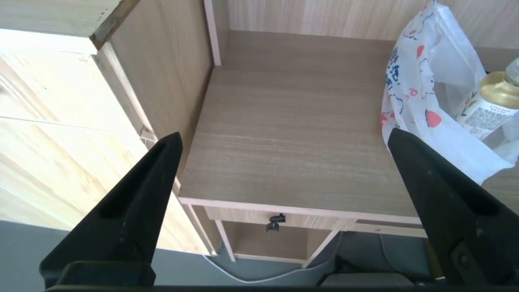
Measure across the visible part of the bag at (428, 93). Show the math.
Physical size ~ 28.5 cm
Edges: (396, 43), (483, 179)
Size in the image = sqrt((483 - 396)**2 + (179 - 43)**2) = 161 px
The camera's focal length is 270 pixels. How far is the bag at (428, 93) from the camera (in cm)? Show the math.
Depth = focal length * physical size / size in the image = 270 * 28.5 / 161 = 47.8 cm
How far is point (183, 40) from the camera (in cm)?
44.1
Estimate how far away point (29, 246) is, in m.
1.08
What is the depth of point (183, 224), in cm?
67.5
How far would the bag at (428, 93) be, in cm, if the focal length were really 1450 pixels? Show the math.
Depth = focal length * physical size / size in the image = 1450 * 28.5 / 161 = 256.7 cm
